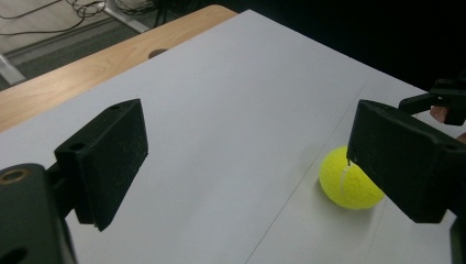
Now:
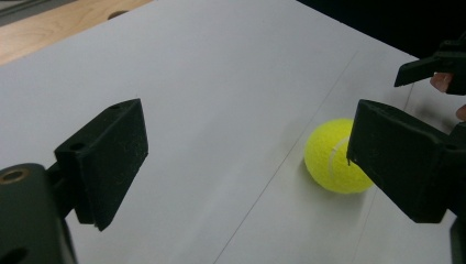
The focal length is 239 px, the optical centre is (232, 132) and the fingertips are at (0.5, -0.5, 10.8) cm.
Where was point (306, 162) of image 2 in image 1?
[320, 181]
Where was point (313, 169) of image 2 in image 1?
[327, 188]
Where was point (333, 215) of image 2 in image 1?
[345, 228]
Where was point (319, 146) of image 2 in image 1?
[331, 168]
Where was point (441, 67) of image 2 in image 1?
[437, 102]
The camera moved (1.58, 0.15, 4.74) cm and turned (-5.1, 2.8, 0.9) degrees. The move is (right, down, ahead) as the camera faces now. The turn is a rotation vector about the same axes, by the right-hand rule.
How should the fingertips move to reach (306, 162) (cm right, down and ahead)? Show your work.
In image 1: (320, 181)
Lens distortion: small
With the camera's turn undone = (320, 181) rotated by (5.1, -2.8, -0.9) degrees = (306, 157)
Disparity in y = 157 − 162 = -5 px, too small to triangulate
Depth ≈ 22.0 cm
Right of the camera = (x − centre x) × depth ÷ focal length = (306 − 232) × 22.0 ÷ 239 = 6.8 cm
Down from the camera = (y − centre y) × depth ÷ focal length = (162 − 132) × 22.0 ÷ 239 = 2.8 cm
From the fingertips = (right, down, depth) − fingertips = (6.8, 2.8, 22.0) − (0.5, -0.5, 10.8) = (6.3, 3.3, 11.2) cm
Between the fingers? no
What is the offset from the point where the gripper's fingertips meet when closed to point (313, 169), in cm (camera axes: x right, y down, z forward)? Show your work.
In image 1: (327, 188)
Lens distortion: small
With the camera's turn undone = (327, 188) rotated by (5.1, -2.8, -0.9) degrees = (313, 164)
Disparity in y = 164 − 169 = -5 px, too small to triangulate
Depth ≈ 21.0 cm
Right of the camera = (x − centre x) × depth ÷ focal length = (313 − 232) × 21.0 ÷ 239 = 7.1 cm
Down from the camera = (y − centre y) × depth ÷ focal length = (169 − 132) × 21.0 ÷ 239 = 3.3 cm
From the fingertips = (right, down, depth) − fingertips = (7.1, 3.3, 21.0) − (0.5, -0.5, 10.8) = (6.6, 3.8, 10.2) cm
Between the fingers? no
